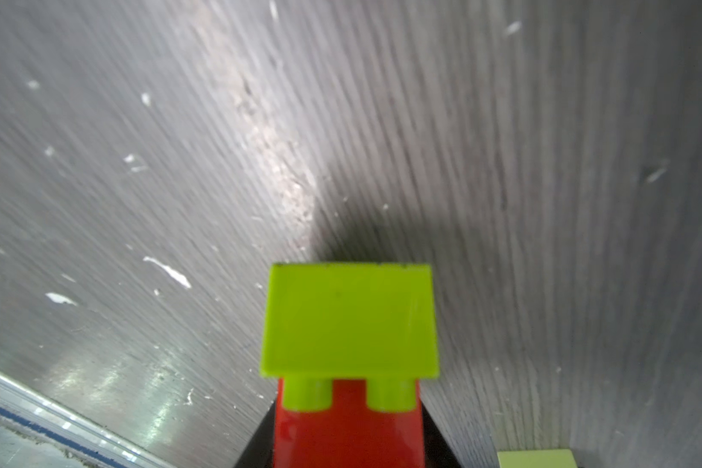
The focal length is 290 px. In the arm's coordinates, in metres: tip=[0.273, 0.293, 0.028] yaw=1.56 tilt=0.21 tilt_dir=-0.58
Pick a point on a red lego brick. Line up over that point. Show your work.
Red lego brick: pixel (347, 435)
Where the gripper would land: (362, 354)
Error right in the image ≈ 0.001 m
Error up in the image ≈ 0.036 m (measured parallel to the ground, though from here the point appears below the landing spot)
Image right, in the arm's axes = (cos(yaw), sin(yaw)) = (cos(1.56), sin(1.56)) = (0.011, 1.000)
Image up, in the arm's axes = (-sin(yaw), cos(yaw)) = (-1.000, 0.011)
Move = error right * image right + error up * image up = 0.001 * (0.011, 1.000) + 0.036 * (-1.000, 0.011) = (-0.036, 0.001) m
Target = tip + move = (0.273, 0.293) + (-0.036, 0.001) = (0.237, 0.294) m
Length of the move = sqrt((-0.036)^2 + 0.001^2) = 0.036 m
Already lined up (within 0.02 m)? 0.036 >= 0.02, so no
